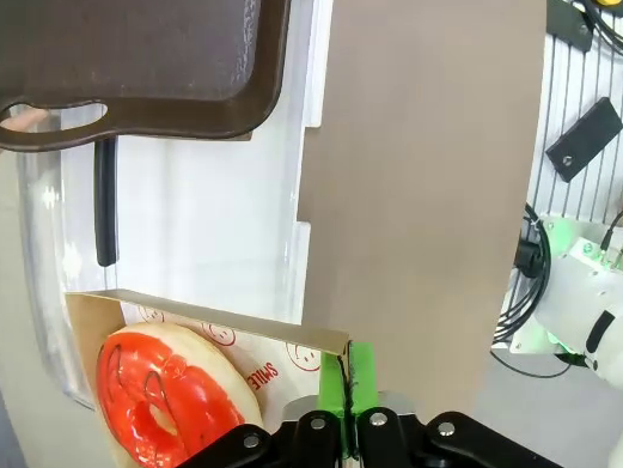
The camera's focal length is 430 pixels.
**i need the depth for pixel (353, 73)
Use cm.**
42.8 cm

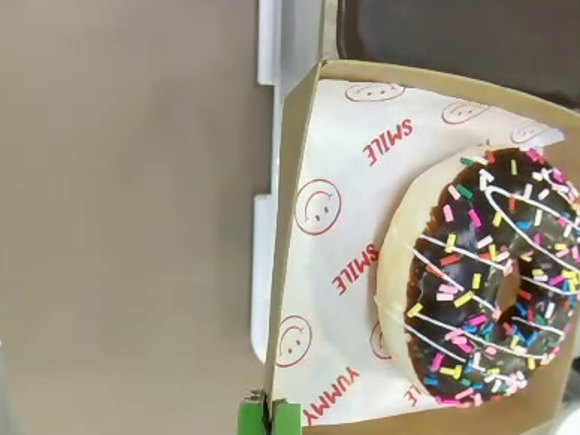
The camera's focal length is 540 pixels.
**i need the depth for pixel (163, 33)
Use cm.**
46.0 cm

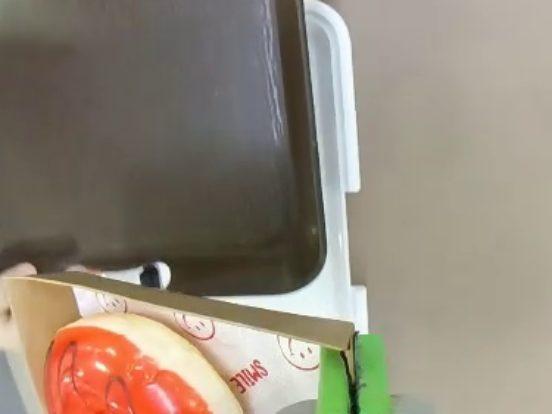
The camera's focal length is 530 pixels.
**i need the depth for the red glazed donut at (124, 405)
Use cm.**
15.9 cm

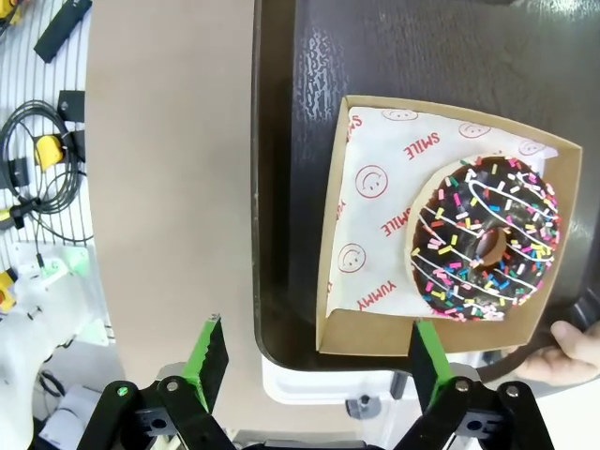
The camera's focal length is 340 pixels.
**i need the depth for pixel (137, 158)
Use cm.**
40.5 cm

